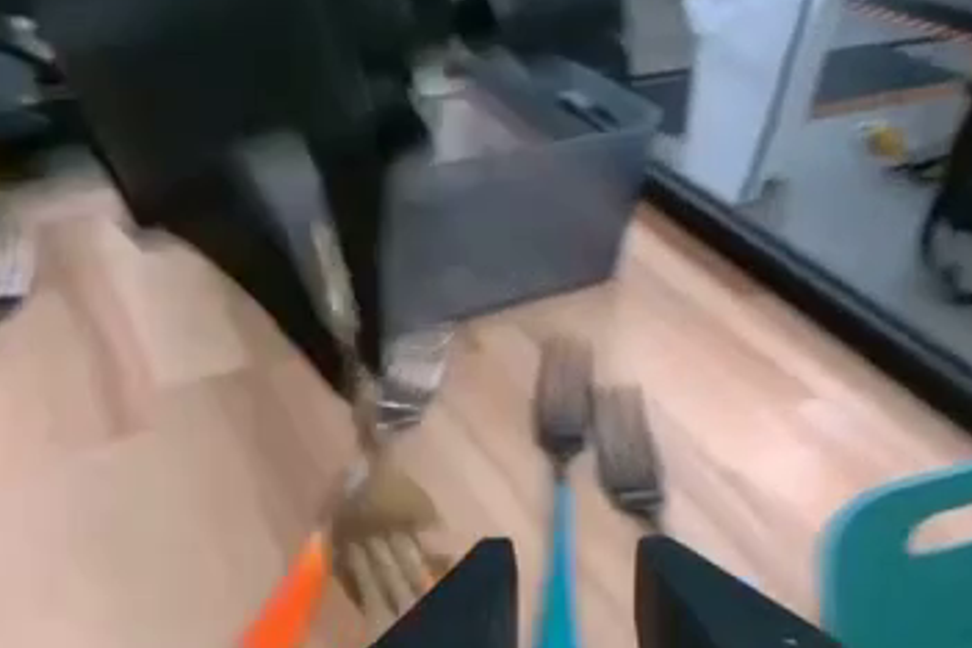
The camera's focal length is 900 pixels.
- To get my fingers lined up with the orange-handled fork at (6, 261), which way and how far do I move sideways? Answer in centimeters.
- To line the gripper up with the orange-handled fork at (6, 261), it needs to move 25.9 cm left.
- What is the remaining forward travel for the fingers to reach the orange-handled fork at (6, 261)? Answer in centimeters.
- In the pointing direction, the distance still to close between the jaws and the orange-handled fork at (6, 261) is 34.7 cm.
